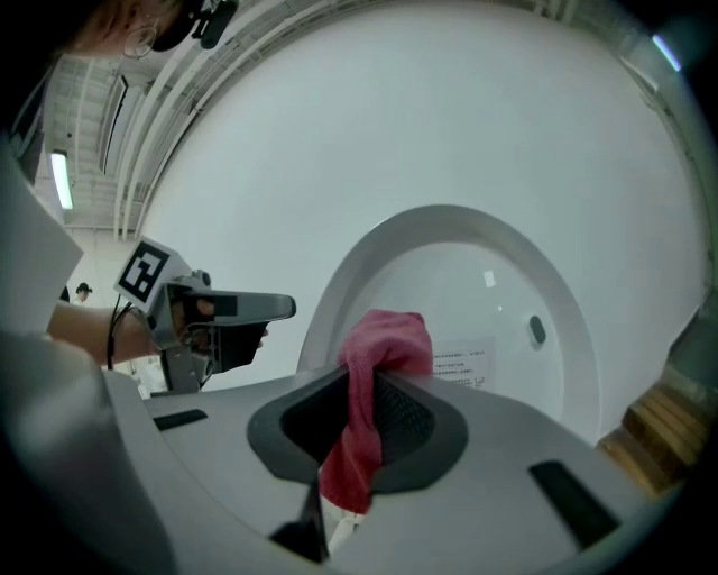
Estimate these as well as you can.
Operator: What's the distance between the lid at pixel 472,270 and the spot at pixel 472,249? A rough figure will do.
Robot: Approx. 3cm.
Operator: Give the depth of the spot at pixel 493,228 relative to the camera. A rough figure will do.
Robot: Approx. 18cm.
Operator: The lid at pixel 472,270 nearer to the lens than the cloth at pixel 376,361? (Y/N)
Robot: N.
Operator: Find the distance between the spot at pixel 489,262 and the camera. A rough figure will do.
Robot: Approx. 19cm.
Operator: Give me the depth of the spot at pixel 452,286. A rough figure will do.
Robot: Approx. 21cm.
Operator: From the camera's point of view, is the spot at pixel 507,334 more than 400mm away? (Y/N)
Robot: N.
